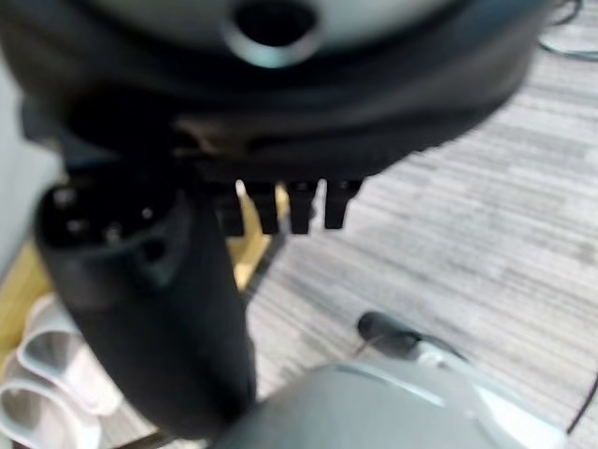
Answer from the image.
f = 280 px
Operator: Is it the point at column 397, row 201 or the point at column 186, row 423 that's closer to the camera?
Robot: point at column 186, row 423
Operator: The point at column 336, row 227 is how far from the camera (cm)? Just the number.
Robot: 14.8
Operator: The point at column 582, row 215 is how far from the camera (cm)? Just the number.
Robot: 47.4
Operator: How much farther than the point at column 159, row 380 is the point at column 11, row 424 from the camera (cm)? Just the number.
Robot: 31.9
